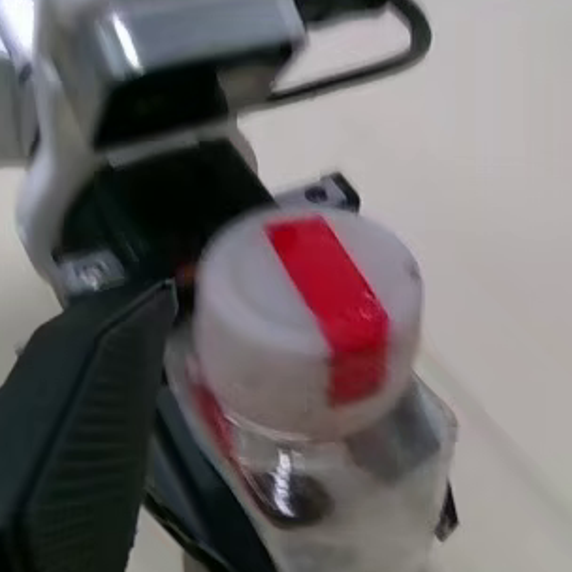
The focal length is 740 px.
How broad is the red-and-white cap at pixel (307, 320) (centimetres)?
Around 3.7 cm, I'd say.
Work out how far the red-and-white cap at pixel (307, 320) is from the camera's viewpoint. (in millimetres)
Close to 119 mm.
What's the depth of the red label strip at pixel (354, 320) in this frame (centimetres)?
Close to 11.9 cm.
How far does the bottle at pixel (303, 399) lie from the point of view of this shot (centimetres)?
Approximately 12.2 cm.
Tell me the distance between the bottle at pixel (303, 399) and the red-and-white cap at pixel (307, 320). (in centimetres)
Around 1.4 cm, point to point.
